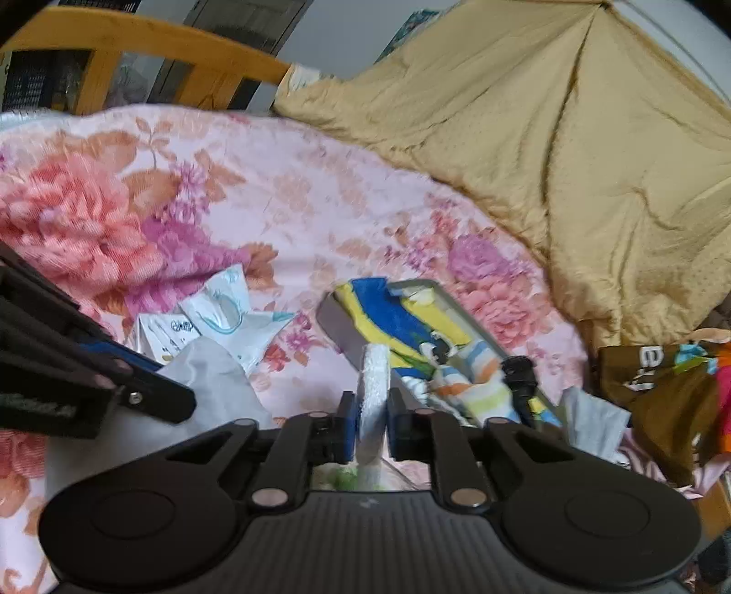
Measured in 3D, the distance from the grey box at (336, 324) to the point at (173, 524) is 302 millimeters.
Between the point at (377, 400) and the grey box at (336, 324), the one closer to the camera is the point at (377, 400).
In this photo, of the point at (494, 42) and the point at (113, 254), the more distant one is the point at (494, 42).
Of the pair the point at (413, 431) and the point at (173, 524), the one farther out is the point at (413, 431).
